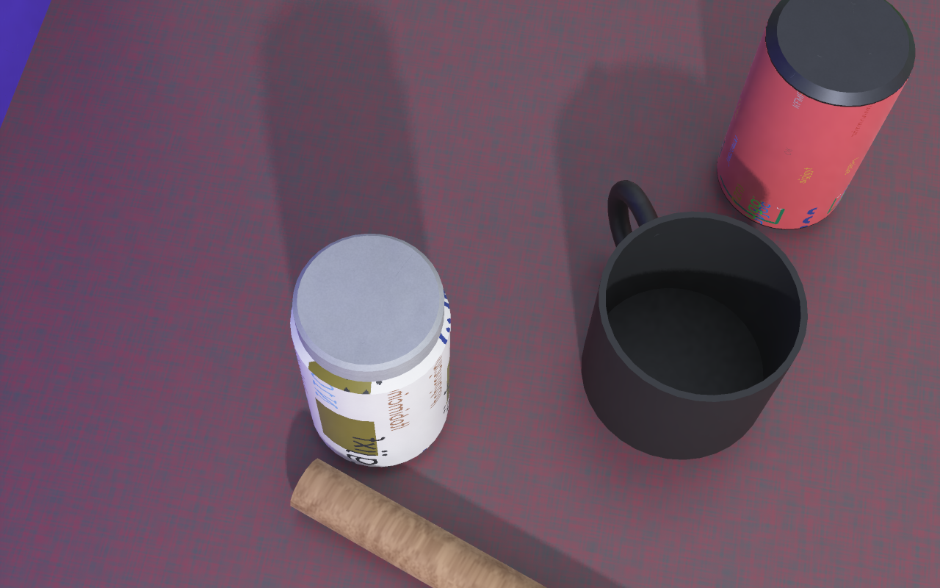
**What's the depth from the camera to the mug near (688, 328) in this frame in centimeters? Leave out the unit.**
65.3

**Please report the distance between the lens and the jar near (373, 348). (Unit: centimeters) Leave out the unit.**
52.0

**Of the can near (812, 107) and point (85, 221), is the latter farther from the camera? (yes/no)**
yes

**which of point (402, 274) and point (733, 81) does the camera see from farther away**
point (733, 81)

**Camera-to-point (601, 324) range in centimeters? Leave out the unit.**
57.5

